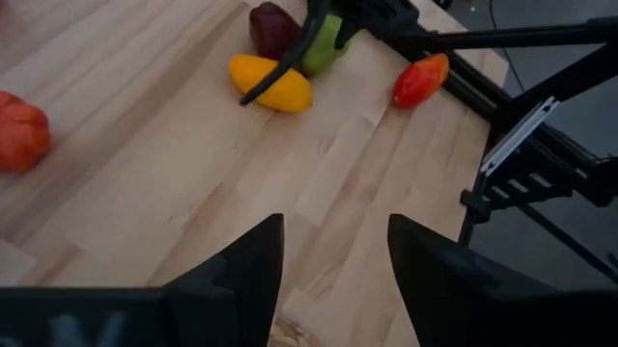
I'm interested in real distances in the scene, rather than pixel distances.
The direct distance between point (501, 180) and point (416, 199) works out to 32.3 centimetres.
From the lens, point (501, 180) is about 67.2 centimetres away.
Judging by eye, point (416, 199) is 47.3 centimetres from the camera.
Depth comparison of point (567, 211) and point (439, 268): the farther is point (567, 211).
Between point (412, 93) and point (71, 24), the nearer to the camera turns out to be point (71, 24).
